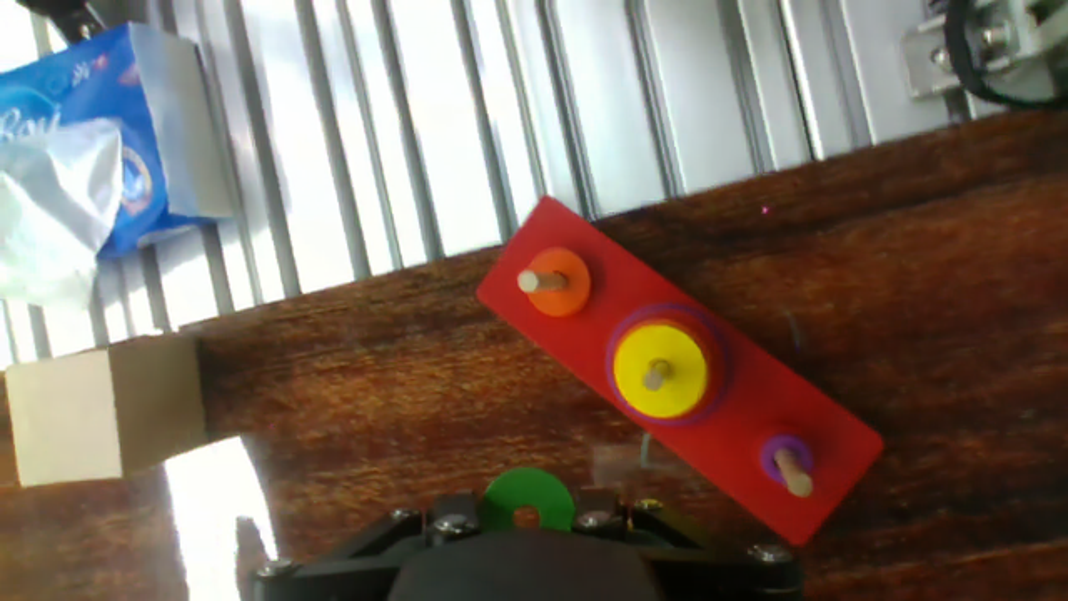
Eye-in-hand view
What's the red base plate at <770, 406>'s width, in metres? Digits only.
0.058
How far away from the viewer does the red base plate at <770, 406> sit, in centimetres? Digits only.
31.8
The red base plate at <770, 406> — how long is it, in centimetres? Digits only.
17.7
